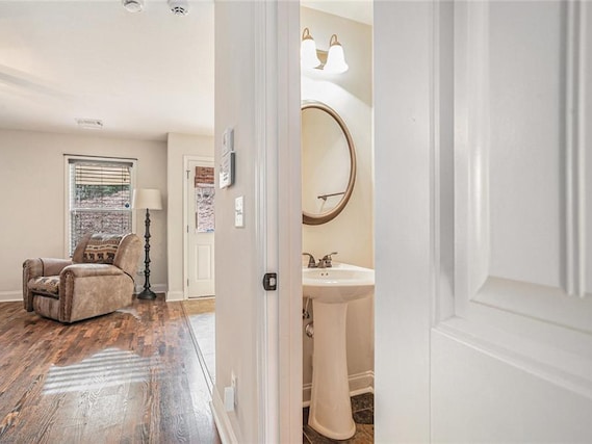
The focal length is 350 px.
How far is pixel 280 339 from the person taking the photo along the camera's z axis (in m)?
1.13

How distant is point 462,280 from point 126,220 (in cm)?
563

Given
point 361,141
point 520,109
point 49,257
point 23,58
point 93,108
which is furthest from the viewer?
point 49,257

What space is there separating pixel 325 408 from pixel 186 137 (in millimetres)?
4321

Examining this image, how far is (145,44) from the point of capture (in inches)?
100.0

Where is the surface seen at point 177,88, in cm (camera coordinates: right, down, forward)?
(-118, -132, 339)

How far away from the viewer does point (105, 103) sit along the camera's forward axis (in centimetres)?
372

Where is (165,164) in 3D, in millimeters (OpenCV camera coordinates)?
(-2071, -909, 5434)

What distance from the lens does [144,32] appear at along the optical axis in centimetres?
239

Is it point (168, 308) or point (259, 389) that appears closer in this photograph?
point (259, 389)

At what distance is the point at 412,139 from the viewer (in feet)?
1.26

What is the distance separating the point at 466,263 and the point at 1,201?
599 centimetres

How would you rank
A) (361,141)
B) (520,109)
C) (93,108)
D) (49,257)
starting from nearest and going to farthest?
1. (520,109)
2. (361,141)
3. (93,108)
4. (49,257)

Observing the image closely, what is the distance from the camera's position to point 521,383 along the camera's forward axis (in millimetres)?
283

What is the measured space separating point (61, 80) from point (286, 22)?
3000 mm

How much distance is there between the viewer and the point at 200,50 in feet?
8.72

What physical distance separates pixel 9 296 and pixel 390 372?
589 cm

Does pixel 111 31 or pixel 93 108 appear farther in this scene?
pixel 93 108

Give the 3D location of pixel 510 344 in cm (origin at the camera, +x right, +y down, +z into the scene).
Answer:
(18, 10, 30)

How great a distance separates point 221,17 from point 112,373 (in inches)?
94.9

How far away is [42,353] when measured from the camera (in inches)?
109

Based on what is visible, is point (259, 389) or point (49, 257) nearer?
point (259, 389)

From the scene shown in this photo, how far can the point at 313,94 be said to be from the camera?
206 cm
